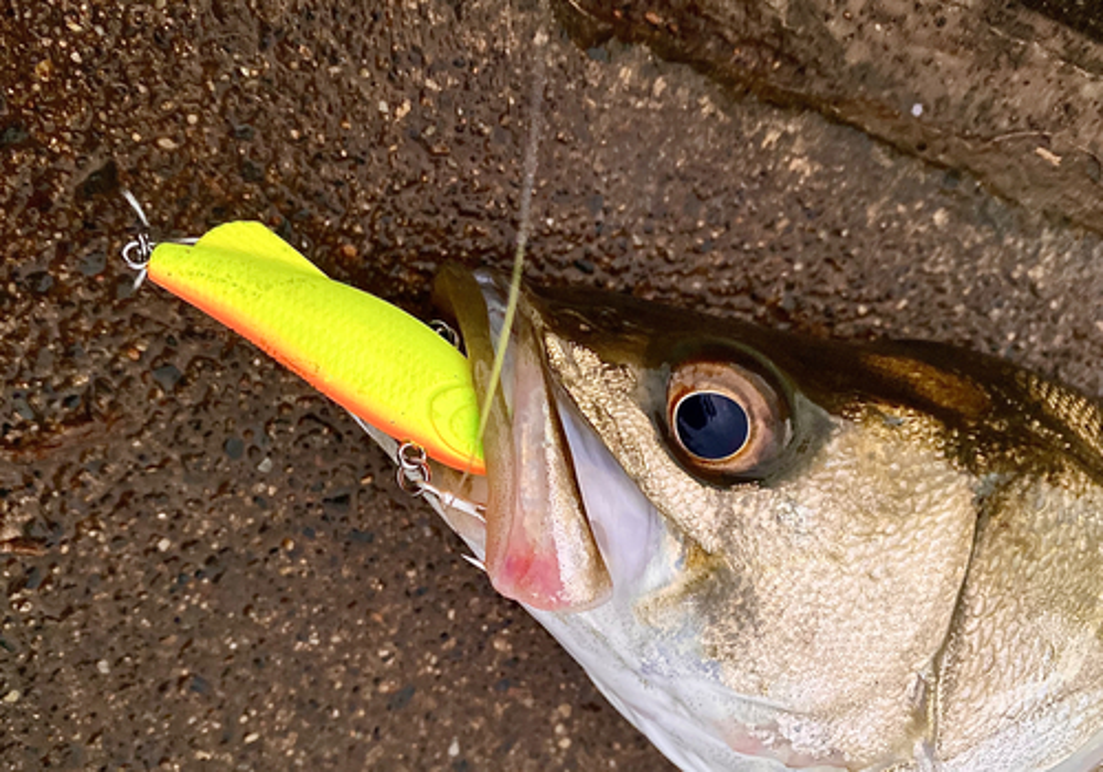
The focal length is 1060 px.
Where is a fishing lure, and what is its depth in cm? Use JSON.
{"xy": [327, 334], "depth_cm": 19.6}
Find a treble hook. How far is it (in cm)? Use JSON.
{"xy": [140, 243], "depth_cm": 23.0}
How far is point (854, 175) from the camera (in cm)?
25.2
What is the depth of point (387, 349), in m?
0.20
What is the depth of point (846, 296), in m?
0.26
